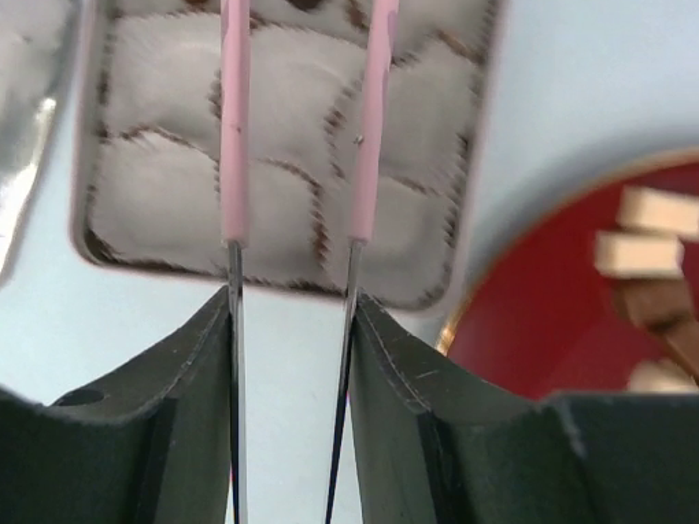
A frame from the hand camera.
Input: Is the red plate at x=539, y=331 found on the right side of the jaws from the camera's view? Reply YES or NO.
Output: YES.
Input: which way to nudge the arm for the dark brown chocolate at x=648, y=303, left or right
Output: right
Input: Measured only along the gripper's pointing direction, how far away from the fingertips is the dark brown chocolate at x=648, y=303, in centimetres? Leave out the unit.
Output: 6.4
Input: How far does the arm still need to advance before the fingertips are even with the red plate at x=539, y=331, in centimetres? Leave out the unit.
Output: 6.3
